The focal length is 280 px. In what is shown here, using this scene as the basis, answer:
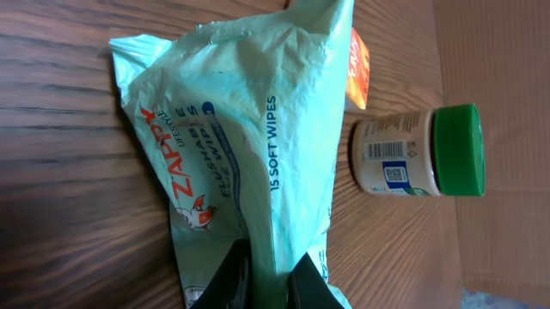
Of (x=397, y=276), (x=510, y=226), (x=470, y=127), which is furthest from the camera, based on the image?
(x=510, y=226)

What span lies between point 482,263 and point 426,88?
1.300 feet

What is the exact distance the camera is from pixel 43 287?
8.0 centimetres

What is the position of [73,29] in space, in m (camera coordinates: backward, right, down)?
(-0.091, -0.066, -0.041)

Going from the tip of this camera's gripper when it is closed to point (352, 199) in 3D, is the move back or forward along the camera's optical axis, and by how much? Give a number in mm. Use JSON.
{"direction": "forward", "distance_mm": 138}

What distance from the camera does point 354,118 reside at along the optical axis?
0.248 m

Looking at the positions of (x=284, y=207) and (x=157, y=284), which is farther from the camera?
(x=157, y=284)

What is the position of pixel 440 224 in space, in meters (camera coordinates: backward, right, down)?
(-0.468, 0.284, 0.121)

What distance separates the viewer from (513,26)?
1.611 ft

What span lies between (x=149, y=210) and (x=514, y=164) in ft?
2.143

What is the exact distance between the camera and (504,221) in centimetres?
54.4

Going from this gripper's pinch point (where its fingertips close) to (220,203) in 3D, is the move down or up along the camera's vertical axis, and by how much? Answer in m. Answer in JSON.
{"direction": "up", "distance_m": 0.018}

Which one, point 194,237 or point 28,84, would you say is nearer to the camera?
point 28,84

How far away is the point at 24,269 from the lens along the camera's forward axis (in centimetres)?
7.8

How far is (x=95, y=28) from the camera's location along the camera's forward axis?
9.7 cm

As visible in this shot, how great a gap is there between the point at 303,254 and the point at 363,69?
0.159m

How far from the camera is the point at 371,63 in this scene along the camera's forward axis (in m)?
0.292

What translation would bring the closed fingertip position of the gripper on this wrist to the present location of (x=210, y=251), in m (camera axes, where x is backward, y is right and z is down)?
(-0.006, -0.022, 0.001)

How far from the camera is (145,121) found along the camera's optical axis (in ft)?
0.301

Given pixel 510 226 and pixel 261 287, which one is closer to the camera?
pixel 261 287

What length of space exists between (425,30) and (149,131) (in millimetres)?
568

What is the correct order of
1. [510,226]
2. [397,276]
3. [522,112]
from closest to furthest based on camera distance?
[397,276]
[522,112]
[510,226]

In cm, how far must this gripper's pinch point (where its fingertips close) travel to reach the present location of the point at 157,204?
4.9

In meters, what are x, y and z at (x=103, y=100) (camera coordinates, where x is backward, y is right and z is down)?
(-0.096, -0.059, -0.018)

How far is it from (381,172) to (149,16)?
18.2 cm

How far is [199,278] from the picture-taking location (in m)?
0.105

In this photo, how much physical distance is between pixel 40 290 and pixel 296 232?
0.076 meters
